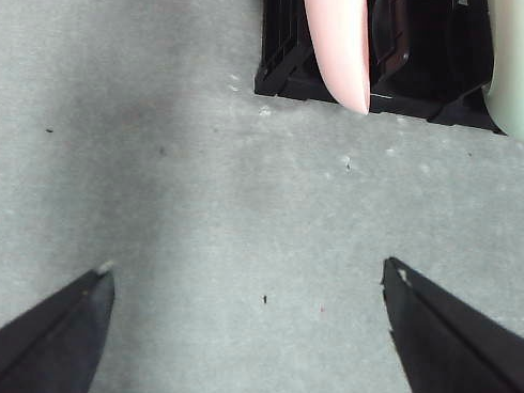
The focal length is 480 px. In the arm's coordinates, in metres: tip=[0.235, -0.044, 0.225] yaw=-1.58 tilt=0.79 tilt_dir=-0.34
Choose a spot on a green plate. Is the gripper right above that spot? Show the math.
Green plate: pixel (520, 9)
Where the gripper would land: (152, 321)
Error right in the image ≈ 0.180 m
Error up in the image ≈ 0.167 m
Image right, in the arm's axes = (cos(yaw), sin(yaw)) = (cos(-1.58), sin(-1.58)) = (-0.009, -1.000)
Image up, in the arm's axes = (-sin(yaw), cos(yaw)) = (1.000, -0.009)
Move = error right × image right + error up × image up = 0.180 × (-0.009, -1.000) + 0.167 × (1.000, -0.009) = (0.165, -0.182) m
Target = tip + move = (0.235, -0.044) + (0.165, -0.182) = (0.400, -0.226) m
Distance to move = √(0.165² + (-0.182)²) = 0.246 m
Lined up (within 0.02 m)? 0.246 ≥ 0.02, so no
